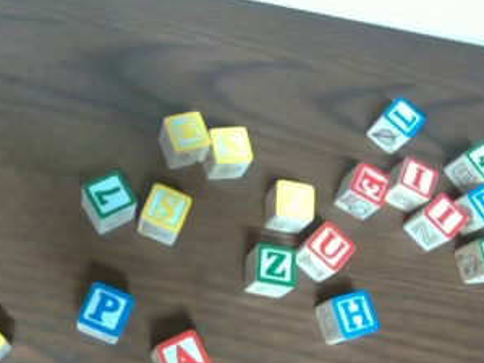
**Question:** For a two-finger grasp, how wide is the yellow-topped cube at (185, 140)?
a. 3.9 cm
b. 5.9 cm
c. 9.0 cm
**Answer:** a

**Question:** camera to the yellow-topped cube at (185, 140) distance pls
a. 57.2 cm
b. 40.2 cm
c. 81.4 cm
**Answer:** b

